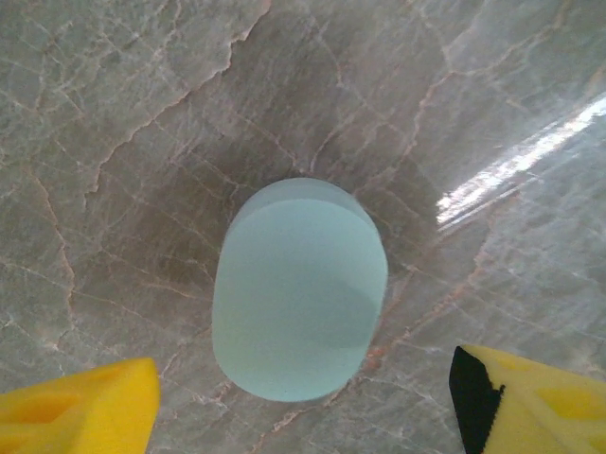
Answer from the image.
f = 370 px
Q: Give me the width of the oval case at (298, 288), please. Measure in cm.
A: 3.9cm
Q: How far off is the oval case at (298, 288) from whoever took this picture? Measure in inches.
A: 3.4in
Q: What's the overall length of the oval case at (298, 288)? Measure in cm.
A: 5.9cm
